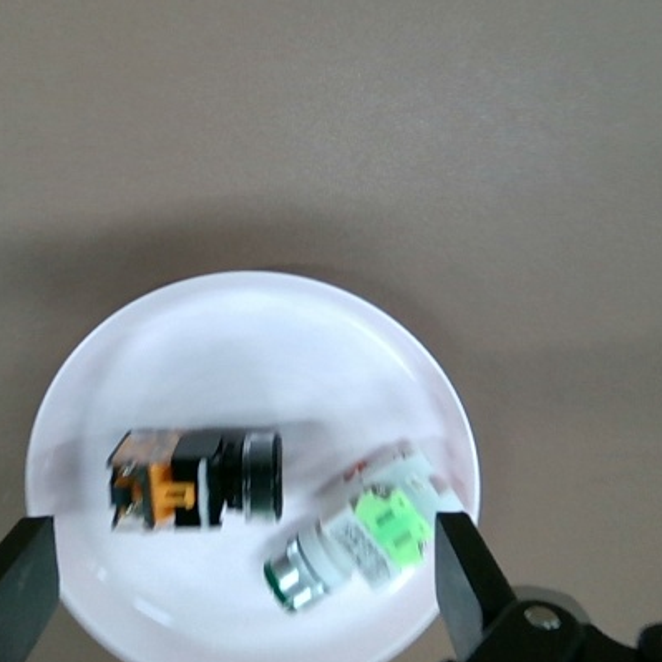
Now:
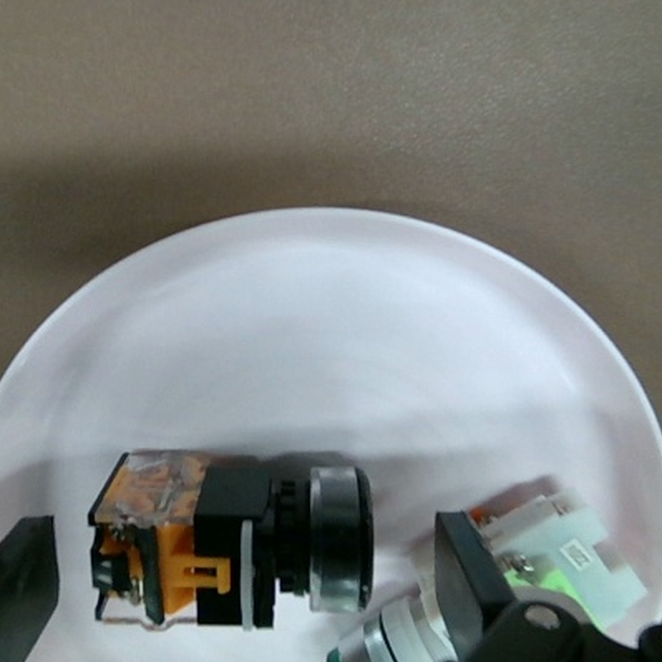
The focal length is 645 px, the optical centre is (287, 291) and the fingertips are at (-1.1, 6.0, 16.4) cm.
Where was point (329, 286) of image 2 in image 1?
[258, 319]
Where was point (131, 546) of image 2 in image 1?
[134, 481]
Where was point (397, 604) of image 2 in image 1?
[308, 528]
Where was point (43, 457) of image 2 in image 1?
[77, 434]
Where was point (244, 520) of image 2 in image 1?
[201, 460]
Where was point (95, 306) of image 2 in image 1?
[108, 336]
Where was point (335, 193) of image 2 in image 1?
[265, 257]
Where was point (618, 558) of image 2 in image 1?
[444, 484]
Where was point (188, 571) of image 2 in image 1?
[168, 494]
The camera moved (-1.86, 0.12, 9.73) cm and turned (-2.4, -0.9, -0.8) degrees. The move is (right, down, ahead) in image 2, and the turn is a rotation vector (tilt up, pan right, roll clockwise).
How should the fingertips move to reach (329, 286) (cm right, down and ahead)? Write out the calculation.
In image 1: (258, 319)
Lens distortion: small
With the camera's turn undone = (258, 319) rotated by (2.4, 0.9, 0.8) degrees = (268, 292)
Parallax in x = 268 − 329 = -61 px
Pixels from centre = 268 − 287 = -19 px
Depth = (focal length × move right − pixels from centre × move ahead) / parallax = (645 × (-1.86) − (-19) × 9.73) / (-61) = (-1199.7 − (-184.87)) / (-61) = -1014.83 / (-61) = 16.6 cm
Right of the camera = (x − centre x) × depth / focal length = (329 − 287) × 16.6 / 645 = 1.1 cm
Down from the camera = (y − centre y) × depth / focal length = (286 − 291) × 16.6 / 645 = -0.1 cm
From the fingertips = (right, down, depth) − fingertips = (1.1, -0.1, 16.6) − (-1.1, 6.0, 16.4) = (2.2, -6.1, 0.2) cm
Between the fingers? no
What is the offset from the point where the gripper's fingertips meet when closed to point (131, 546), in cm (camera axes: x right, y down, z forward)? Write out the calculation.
In image 1: (134, 481)
Lens distortion: small
With the camera's turn undone = (134, 481) rotated by (2.4, 0.9, 0.8) degrees = (144, 449)
Parallax in y = 449 − 546 = -97 px
Pixels from centre = 449 − 291 = 158 px
Depth = (focal length × move down − pixels from centre × move ahead) / parallax = (645 × 0.12 − 158 × 9.73) / (-97) = (77.4 − 1537.34) / (-97) = -1459.94 / (-97) = 15.1 cm
Right of the camera = (x − centre x) × depth / focal length = (131 − 287) × 15.1 / 645 = -3.7 cm
Down from the camera = (y − centre y) × depth / focal length = (546 − 291) × 15.1 / 645 = 6.0 cm
From the fingertips = (right, down, depth) − fingertips = (-3.7, 6.0, 15.1) − (-1.1, 6.0, 16.4) = (-2.6, 0.0, -1.3) cm
Between the fingers? maybe
